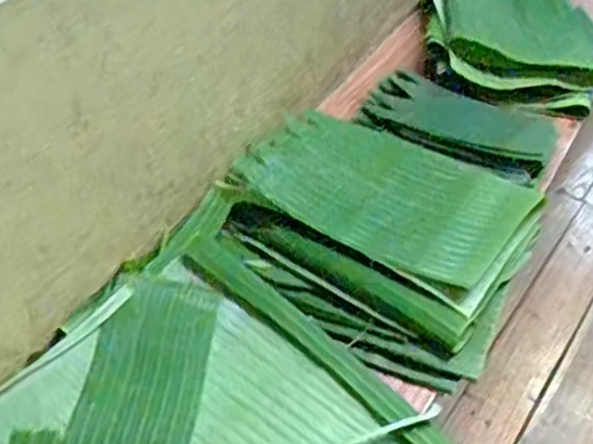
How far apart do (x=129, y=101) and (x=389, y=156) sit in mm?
328

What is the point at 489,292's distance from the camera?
0.75 m

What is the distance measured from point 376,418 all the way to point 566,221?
0.77 metres

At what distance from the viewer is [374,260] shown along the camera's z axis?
0.75 metres

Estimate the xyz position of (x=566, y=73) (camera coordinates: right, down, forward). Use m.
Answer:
(0.346, -0.191, 0.974)

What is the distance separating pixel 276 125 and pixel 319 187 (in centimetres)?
12.6

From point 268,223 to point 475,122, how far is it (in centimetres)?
33.2

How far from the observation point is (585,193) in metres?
1.37

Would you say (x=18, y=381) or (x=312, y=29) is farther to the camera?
(x=312, y=29)

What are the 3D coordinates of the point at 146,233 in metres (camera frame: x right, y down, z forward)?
(-0.143, 0.011, 0.747)

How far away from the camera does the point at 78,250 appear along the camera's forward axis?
2.189 ft

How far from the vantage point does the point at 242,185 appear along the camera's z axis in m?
0.80

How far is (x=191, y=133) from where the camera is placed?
0.76 metres

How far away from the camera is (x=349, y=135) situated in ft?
2.91

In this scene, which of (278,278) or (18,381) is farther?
(278,278)

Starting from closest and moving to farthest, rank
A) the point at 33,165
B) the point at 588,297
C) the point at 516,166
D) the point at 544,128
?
the point at 33,165, the point at 516,166, the point at 544,128, the point at 588,297

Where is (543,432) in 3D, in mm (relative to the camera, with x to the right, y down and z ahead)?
(335, 286, 1031)

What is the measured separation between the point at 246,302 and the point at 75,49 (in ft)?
0.92

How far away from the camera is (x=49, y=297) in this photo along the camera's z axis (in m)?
0.66

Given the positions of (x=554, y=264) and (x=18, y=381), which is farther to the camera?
(x=554, y=264)

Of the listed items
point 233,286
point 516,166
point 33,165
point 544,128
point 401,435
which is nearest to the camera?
point 33,165

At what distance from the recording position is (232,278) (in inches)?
29.05

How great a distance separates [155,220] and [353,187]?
0.21m
